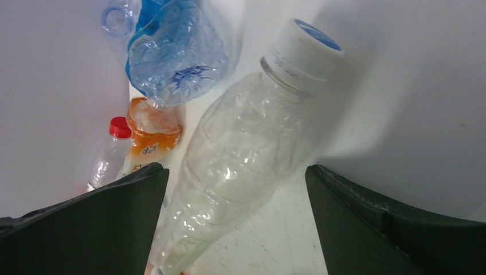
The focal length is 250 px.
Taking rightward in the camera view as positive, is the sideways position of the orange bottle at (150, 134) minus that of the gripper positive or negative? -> Negative
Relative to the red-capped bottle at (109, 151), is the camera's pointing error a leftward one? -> No
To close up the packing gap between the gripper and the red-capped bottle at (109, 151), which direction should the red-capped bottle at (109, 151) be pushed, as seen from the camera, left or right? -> Right
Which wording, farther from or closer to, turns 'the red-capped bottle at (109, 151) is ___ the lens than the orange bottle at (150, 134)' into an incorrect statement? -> Closer to
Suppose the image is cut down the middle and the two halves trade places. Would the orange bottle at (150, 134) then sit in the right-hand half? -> Yes
